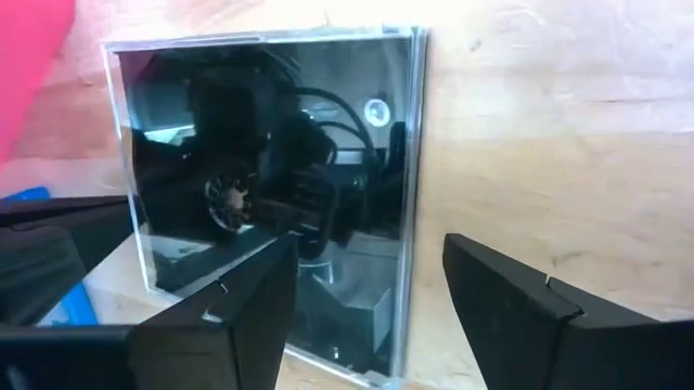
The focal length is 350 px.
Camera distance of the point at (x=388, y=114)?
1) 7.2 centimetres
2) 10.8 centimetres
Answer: 2
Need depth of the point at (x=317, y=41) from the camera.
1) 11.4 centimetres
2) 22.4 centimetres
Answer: 1
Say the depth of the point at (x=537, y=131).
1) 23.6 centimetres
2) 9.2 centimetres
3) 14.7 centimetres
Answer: 2
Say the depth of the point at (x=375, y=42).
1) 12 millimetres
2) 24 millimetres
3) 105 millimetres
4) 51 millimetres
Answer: 3
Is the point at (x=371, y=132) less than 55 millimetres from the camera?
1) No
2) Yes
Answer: 1
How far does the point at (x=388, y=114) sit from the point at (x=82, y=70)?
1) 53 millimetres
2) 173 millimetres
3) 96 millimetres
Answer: 2
